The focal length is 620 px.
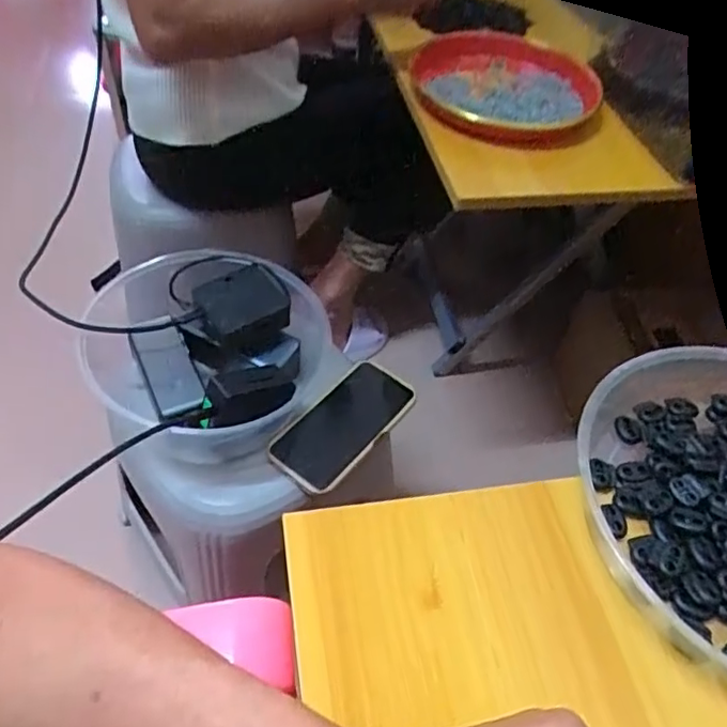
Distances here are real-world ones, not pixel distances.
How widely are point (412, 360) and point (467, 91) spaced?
483 millimetres

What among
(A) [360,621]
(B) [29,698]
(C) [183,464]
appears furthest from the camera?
(C) [183,464]

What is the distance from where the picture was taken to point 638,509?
0.385 meters

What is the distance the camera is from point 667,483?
1.282ft

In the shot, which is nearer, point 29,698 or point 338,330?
point 29,698

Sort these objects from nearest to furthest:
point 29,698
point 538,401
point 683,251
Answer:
point 29,698 → point 683,251 → point 538,401

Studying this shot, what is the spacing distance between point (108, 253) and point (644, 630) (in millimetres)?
1019

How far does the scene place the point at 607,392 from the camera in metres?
0.411

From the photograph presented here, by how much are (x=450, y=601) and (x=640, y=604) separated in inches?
4.26

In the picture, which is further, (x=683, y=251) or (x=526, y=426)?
(x=526, y=426)

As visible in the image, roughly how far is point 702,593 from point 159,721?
0.289 metres

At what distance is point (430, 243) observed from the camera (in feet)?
3.928

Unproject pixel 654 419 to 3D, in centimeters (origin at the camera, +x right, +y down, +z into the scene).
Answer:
(20.3, 3.9, 43.2)

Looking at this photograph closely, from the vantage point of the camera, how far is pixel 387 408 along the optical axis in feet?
2.184

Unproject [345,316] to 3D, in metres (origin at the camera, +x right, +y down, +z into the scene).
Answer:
(-0.030, -0.078, 1.048)

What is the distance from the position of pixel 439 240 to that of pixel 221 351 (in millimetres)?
640

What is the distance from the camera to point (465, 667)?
0.329 m

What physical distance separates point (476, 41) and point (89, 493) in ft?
2.522

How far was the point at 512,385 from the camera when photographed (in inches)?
44.36

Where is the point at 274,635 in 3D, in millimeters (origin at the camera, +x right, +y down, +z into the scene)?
(-49, 150, 343)

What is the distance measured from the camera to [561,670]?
328 mm

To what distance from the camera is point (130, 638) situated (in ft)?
0.887

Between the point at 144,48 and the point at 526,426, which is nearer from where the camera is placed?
the point at 144,48
